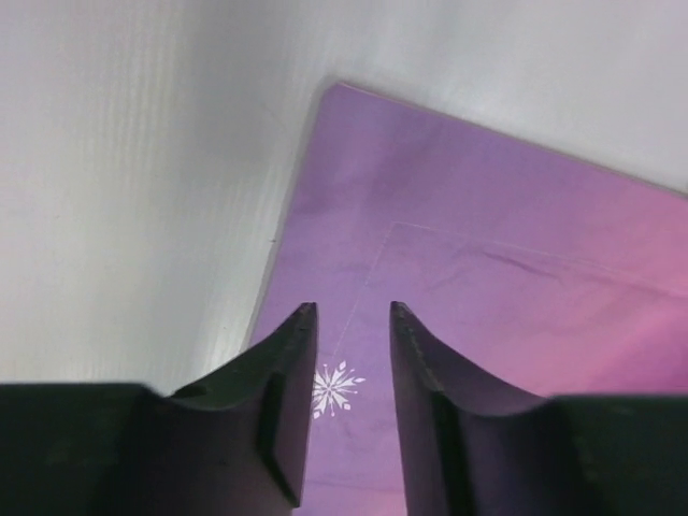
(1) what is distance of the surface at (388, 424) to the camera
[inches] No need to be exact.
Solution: ~11 inches
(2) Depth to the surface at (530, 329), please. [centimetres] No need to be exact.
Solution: ~24 centimetres
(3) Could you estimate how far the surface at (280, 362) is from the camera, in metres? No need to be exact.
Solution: ~0.09 metres
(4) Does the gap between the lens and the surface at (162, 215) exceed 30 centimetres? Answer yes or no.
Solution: No
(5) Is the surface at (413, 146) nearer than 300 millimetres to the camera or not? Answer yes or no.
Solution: Yes
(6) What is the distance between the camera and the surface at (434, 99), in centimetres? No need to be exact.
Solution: ~17 centimetres
